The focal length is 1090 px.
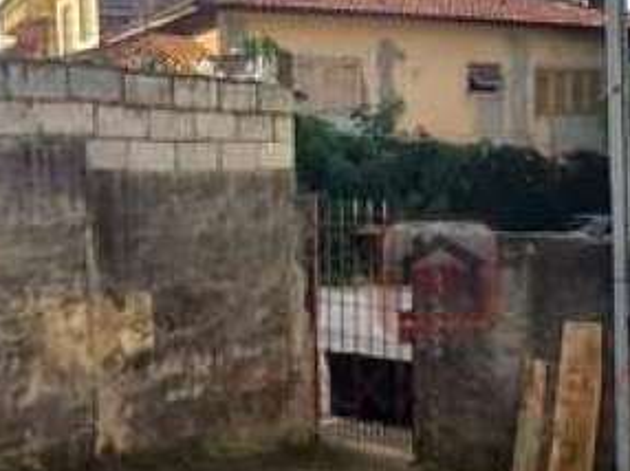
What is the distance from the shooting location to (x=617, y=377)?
6.95 meters

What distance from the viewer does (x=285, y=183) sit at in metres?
8.88

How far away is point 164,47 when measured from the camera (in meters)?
17.0

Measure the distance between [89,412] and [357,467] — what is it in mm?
2026

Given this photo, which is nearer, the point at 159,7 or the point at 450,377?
the point at 450,377

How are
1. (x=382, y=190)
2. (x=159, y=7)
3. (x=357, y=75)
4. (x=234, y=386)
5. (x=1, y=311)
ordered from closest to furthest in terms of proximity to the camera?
(x=1, y=311)
(x=234, y=386)
(x=382, y=190)
(x=357, y=75)
(x=159, y=7)

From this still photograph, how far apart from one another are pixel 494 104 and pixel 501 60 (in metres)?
0.89

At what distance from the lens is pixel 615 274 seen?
6.94m

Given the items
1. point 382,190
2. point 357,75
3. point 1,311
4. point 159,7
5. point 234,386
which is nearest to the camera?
point 1,311

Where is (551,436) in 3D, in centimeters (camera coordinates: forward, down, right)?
(726, 137, 161)

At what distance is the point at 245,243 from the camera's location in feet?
28.1

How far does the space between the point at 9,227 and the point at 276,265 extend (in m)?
2.30

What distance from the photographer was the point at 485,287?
7729 mm

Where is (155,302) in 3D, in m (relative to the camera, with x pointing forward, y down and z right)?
(7.96, 0.49, -1.13)

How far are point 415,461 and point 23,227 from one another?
330cm

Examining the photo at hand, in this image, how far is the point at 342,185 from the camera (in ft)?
56.2

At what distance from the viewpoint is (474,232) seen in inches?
306

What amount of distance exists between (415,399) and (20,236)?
3082 mm

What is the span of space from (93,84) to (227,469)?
9.47 ft

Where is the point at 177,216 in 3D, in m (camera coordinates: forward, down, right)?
(8.09, -0.13, -0.98)

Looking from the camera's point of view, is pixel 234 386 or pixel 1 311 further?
pixel 234 386

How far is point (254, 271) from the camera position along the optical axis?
8.62 metres

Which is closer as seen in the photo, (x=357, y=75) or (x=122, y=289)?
(x=122, y=289)
